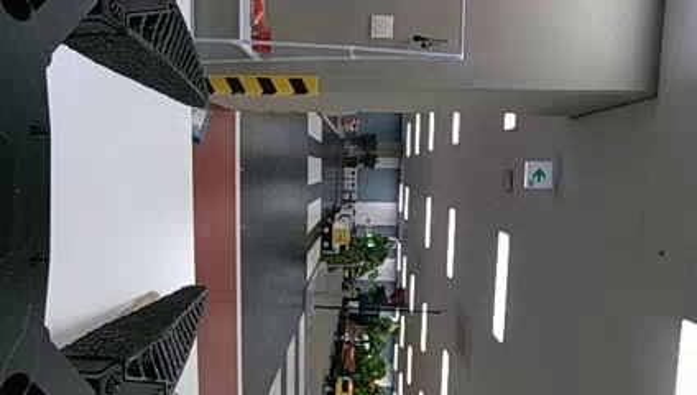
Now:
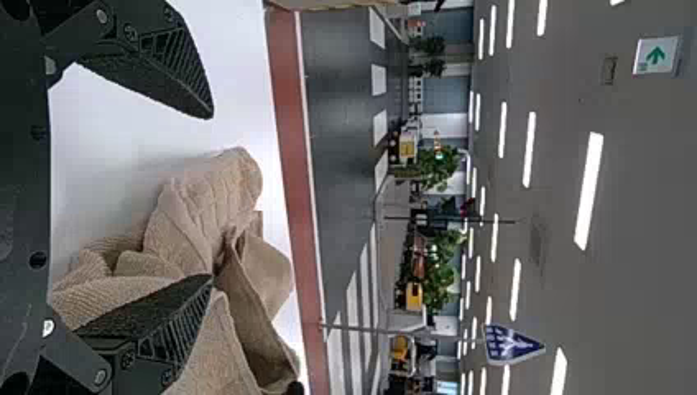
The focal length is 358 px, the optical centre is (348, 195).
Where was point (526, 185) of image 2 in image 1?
[450, 276]
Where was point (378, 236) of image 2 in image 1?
[308, 326]
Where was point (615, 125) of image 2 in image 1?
[518, 228]
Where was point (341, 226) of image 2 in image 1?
[267, 317]
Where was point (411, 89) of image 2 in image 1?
[346, 178]
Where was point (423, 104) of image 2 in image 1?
[357, 192]
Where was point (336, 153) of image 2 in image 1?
[267, 241]
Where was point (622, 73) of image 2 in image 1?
[517, 185]
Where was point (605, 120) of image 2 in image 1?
[511, 223]
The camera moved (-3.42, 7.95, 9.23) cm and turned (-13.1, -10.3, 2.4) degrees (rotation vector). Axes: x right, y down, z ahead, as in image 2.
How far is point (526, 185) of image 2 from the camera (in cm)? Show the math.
Match in image 1: (450, 276)
Lens distortion: small
With the camera's turn undone = (450, 276) rotated by (13.1, 10.3, -2.4) degrees = (523, 189)
Disparity in y = 189 - 185 = 4 px, too small to triangulate
Depth ≈ 607.5 cm
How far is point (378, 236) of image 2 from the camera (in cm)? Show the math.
Match in image 1: (308, 326)
Lens distortion: small
With the camera's turn undone = (308, 326) rotated by (13.1, 10.3, -2.4) degrees = (377, 239)
Disparity in y = 239 - 236 = 3 px, too small to triangulate
Depth ≈ 704.4 cm
